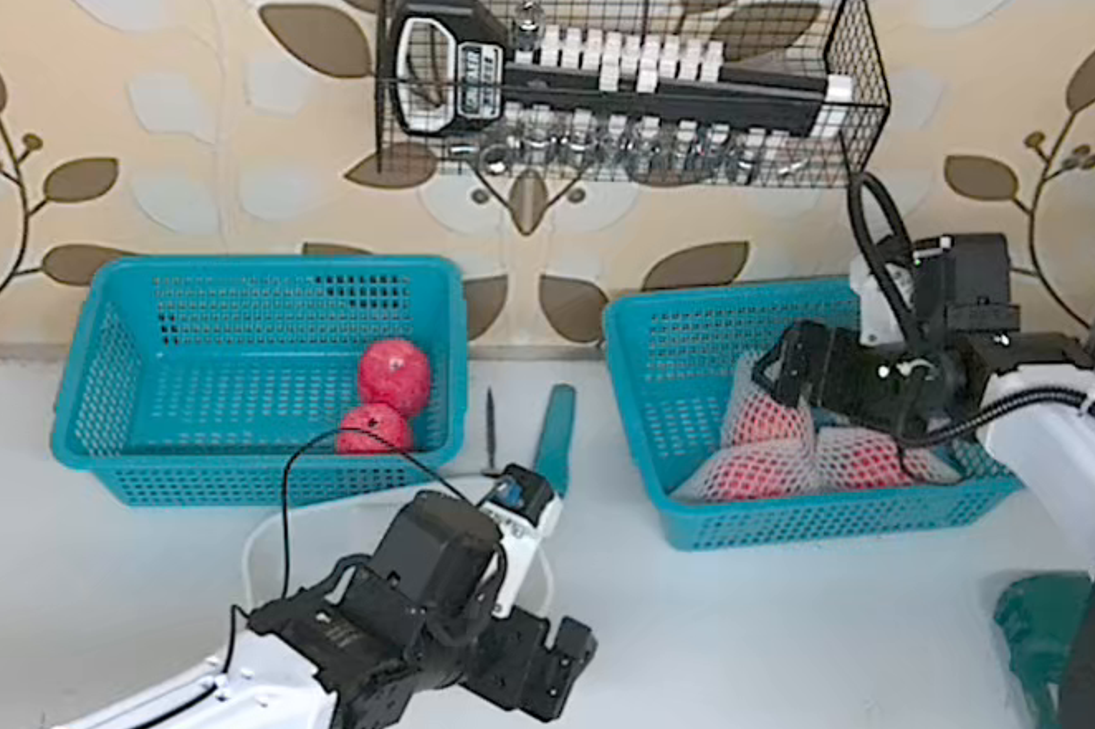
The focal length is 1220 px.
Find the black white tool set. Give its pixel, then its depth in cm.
(459, 65), 85.1 cm
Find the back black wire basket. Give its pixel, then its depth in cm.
(588, 45), 82.9 cm
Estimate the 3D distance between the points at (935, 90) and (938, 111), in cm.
2.5
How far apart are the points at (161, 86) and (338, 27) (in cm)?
16.5
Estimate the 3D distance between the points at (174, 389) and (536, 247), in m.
0.383
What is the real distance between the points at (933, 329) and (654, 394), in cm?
39.7
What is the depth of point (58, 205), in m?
1.132
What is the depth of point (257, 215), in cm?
113.9
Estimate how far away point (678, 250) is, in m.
1.161
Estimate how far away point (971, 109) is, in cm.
104.6
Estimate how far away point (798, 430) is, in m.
1.075
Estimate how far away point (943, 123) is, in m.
1.062
